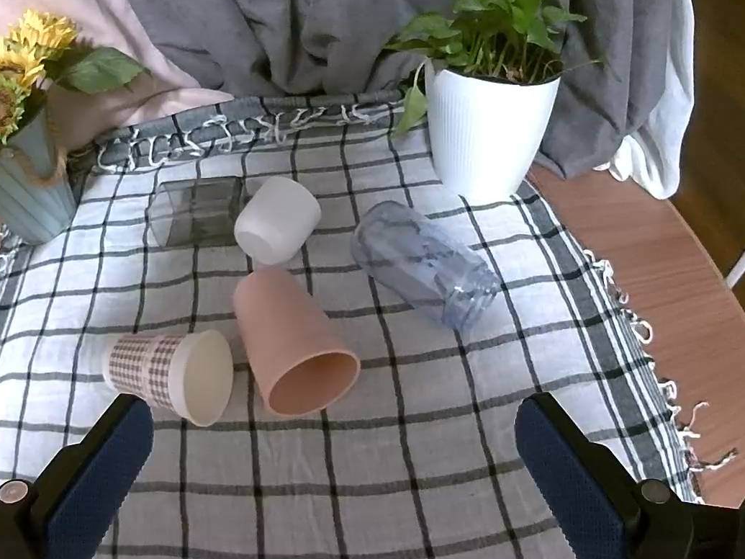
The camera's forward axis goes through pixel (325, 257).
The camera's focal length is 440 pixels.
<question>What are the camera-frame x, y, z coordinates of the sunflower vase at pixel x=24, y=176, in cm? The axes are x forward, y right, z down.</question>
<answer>(41.1, -35.3, -10.7)</answer>
